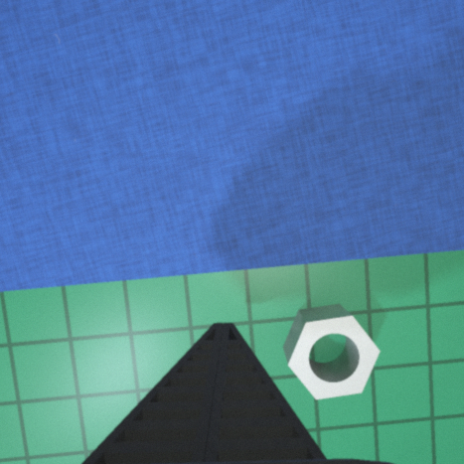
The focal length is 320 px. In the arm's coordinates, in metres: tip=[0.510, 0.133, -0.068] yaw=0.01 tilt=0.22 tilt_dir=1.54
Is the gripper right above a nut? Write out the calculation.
Nut: at (335, 371)
Going straight down, the gripper lands at: (227, 317)
Gap right in the image: about 0.056 m
Gap up in the image: about -0.027 m
Image right, in the arm's axes = (cos(yaw), sin(yaw)) = (cos(0.01), sin(0.01)) = (1.000, 0.010)
Image up, in the arm's axes = (-sin(yaw), cos(yaw)) = (-0.010, 1.000)
Move = gap right * image right + gap up * image up = 0.056 * (1.000, 0.010) + (-0.027) * (-0.010, 1.000) = (0.056, -0.026) m
Goal = tip + move = (0.510, 0.133) + (0.056, -0.026) = (0.566, 0.107) m
Distance to move = sqrt(0.056^2 + (-0.026)^2) = 0.062 m
Lined up (within 0.02 m)? 0.062 >= 0.02, so no
